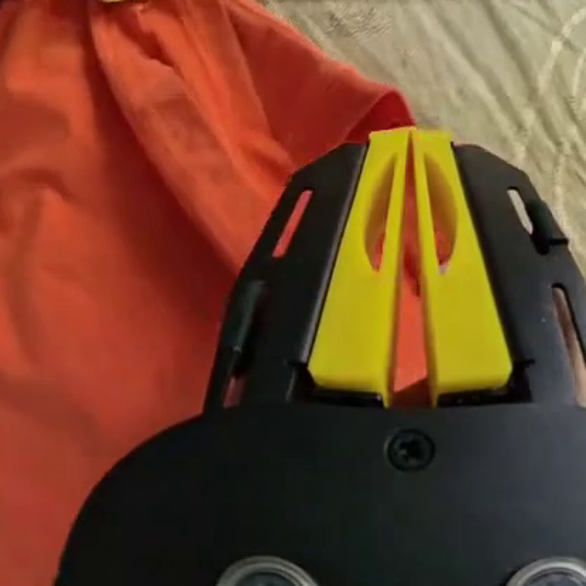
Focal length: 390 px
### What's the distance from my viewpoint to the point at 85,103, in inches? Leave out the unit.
8.3

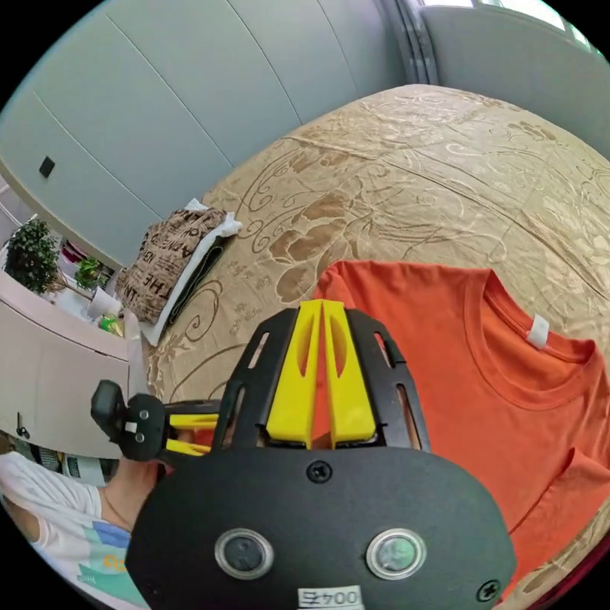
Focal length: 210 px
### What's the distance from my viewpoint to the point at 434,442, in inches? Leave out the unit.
8.2

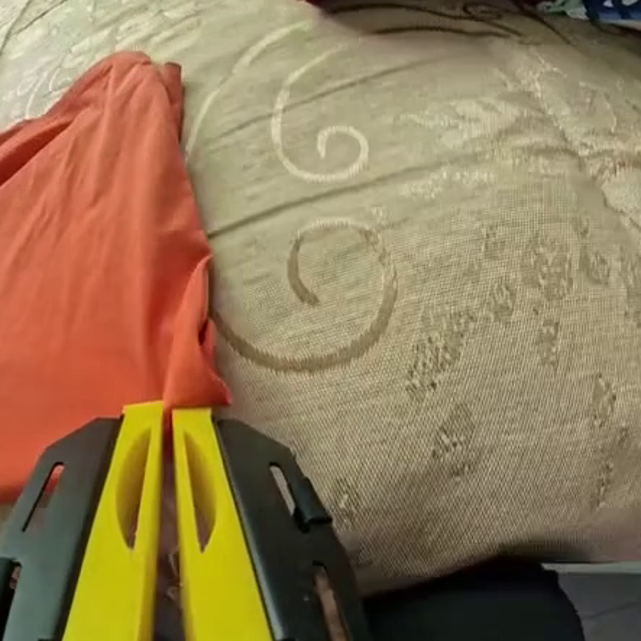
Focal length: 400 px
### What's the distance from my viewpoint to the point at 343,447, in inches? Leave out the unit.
8.1

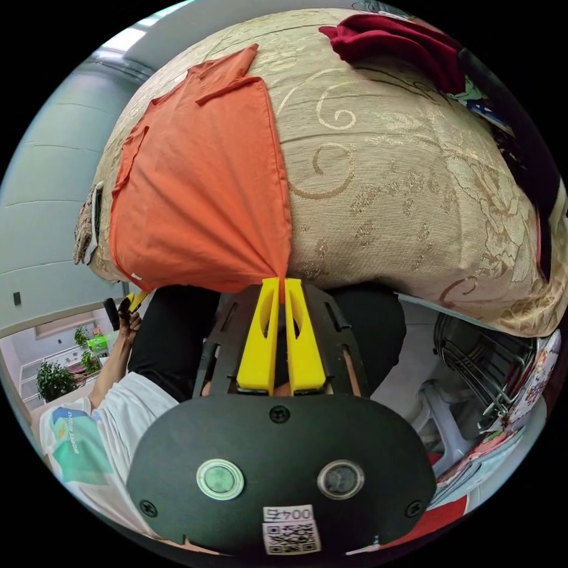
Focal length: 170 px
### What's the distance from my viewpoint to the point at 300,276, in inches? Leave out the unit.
10.3

